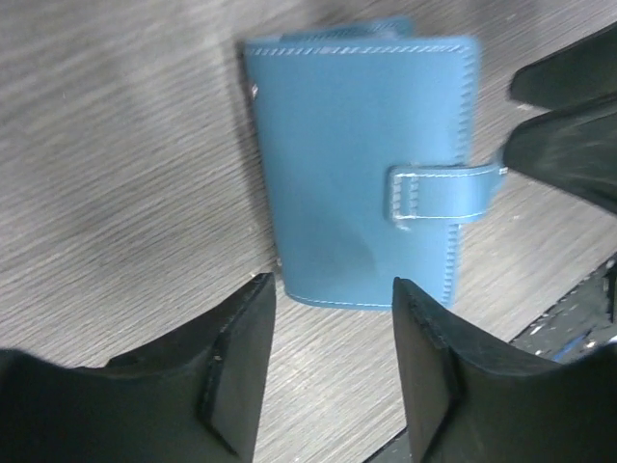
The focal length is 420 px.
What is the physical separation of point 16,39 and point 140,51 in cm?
3.3

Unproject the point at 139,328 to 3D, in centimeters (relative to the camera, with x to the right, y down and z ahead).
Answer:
(-6.9, 4.0, 17.6)

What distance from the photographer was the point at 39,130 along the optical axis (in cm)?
13.8

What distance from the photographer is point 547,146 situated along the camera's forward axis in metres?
0.120

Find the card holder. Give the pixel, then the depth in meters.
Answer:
(364, 174), 0.151 meters

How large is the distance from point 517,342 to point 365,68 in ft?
0.909

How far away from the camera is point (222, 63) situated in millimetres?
154

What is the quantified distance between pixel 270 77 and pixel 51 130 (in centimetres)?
7.3

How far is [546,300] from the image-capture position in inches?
12.54

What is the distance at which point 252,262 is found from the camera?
18.8 centimetres

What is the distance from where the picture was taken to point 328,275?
175mm

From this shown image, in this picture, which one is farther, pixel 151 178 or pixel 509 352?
pixel 151 178

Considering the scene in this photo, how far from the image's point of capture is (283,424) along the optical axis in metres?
0.233

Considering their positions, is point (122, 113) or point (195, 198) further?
point (195, 198)

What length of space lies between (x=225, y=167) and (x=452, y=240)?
0.093 m

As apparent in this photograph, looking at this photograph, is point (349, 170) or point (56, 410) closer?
point (56, 410)

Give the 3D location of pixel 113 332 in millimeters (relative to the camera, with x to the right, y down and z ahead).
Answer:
(-78, 40, 172)

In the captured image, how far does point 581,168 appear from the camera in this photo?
120mm
